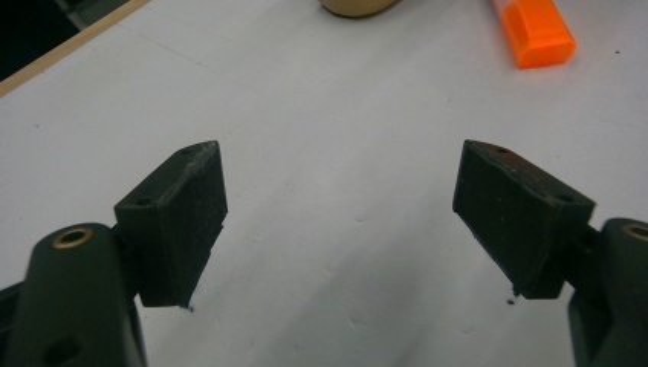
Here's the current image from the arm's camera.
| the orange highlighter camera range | 15.8 cm. |
